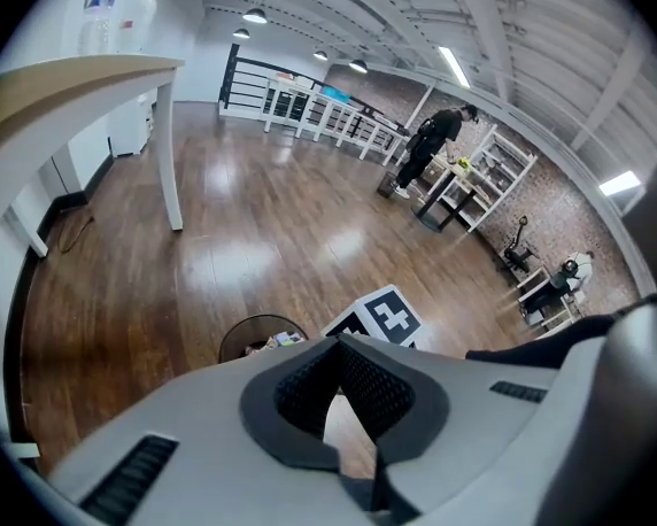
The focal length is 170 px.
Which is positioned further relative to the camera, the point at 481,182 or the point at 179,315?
the point at 481,182

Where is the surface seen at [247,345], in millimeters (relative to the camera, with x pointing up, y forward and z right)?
(-315, 603, -307)

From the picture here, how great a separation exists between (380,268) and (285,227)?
27.01 inches

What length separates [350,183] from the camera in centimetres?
186.8

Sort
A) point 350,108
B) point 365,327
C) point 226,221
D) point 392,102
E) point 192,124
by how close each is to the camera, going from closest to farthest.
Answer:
point 365,327 → point 226,221 → point 192,124 → point 350,108 → point 392,102

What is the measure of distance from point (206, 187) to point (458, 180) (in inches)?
167.10

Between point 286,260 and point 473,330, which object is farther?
point 473,330

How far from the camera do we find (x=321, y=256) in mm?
1017

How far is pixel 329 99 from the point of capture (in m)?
1.948

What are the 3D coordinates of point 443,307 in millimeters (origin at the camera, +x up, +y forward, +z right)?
(-355, 1174, 884)

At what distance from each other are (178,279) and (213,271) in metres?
0.156

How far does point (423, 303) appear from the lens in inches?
43.60

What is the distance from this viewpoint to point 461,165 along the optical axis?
4.627 feet

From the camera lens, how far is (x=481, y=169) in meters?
2.473

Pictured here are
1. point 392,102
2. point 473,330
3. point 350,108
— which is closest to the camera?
point 473,330

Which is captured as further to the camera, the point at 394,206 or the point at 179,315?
the point at 394,206

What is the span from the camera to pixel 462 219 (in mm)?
2967

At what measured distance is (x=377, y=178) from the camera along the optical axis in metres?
2.364

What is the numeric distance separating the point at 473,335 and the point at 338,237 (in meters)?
1.363

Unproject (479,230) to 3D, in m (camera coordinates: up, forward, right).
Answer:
(0.669, 3.012, 3.309)

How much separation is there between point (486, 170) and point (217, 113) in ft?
16.546

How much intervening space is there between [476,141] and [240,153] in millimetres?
4531

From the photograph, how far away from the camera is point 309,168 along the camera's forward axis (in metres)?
1.706
